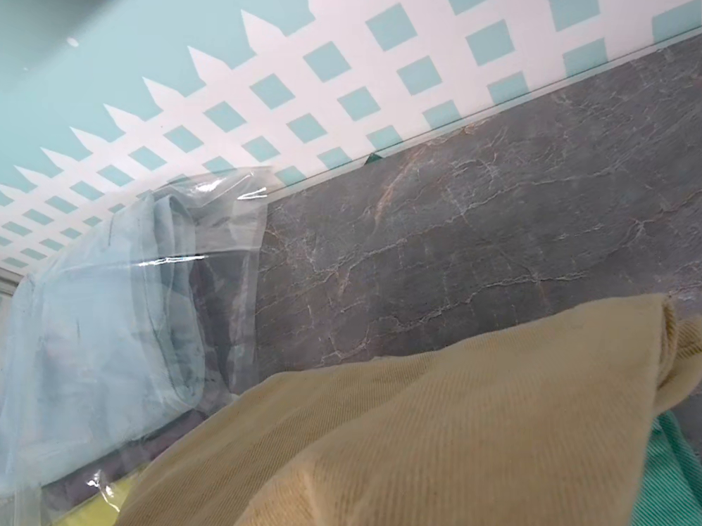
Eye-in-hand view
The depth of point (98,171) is 0.56 m.
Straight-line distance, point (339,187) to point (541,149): 0.19 m.
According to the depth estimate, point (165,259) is 0.47 m from the camera.
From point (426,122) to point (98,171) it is 0.37 m.
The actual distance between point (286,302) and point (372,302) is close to 0.10 m.
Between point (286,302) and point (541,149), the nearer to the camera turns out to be point (541,149).
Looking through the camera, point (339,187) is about 0.48 m away.
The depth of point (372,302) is 0.40 m.
